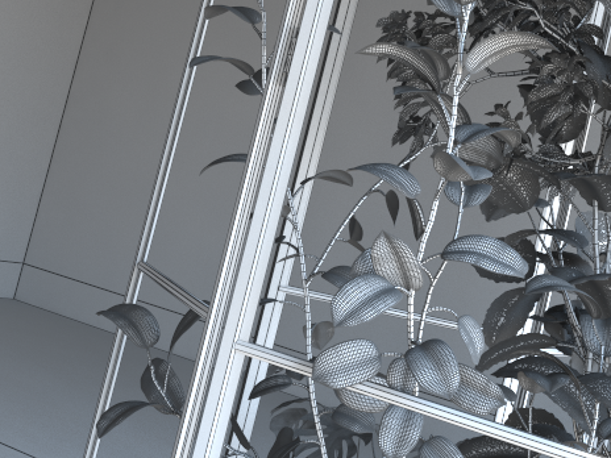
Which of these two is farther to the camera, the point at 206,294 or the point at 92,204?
the point at 92,204

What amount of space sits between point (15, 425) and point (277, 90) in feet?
13.9

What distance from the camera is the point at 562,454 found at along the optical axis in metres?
1.76

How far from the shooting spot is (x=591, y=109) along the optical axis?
11.5ft

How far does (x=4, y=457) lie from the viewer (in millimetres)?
5352

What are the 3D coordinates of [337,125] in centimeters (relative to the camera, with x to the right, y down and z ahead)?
(25, -79, 885)

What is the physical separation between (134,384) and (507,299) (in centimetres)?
512

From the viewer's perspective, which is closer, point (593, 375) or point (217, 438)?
point (217, 438)

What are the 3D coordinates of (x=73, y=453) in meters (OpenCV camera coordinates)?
(-1.09, 1.05, 5.69)

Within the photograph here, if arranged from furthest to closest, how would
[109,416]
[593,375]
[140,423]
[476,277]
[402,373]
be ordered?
[476,277] > [140,423] > [109,416] > [593,375] > [402,373]

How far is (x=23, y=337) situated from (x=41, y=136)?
228 cm

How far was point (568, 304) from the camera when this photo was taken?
2782mm

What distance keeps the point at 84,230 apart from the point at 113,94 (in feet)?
3.89

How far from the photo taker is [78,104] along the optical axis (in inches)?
403

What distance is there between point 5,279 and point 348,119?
11.3 feet

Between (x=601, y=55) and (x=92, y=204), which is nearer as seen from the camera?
(x=601, y=55)

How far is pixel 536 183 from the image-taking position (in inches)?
112

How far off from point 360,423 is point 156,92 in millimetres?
7689

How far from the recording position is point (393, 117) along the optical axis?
28.3 ft

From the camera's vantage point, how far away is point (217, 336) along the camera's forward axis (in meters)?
2.14

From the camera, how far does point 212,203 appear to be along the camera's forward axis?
937 cm

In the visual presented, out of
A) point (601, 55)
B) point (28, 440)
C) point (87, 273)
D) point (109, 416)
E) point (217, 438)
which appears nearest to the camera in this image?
point (217, 438)

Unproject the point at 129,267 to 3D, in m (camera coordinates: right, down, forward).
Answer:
(-1.43, 0.31, 9.73)
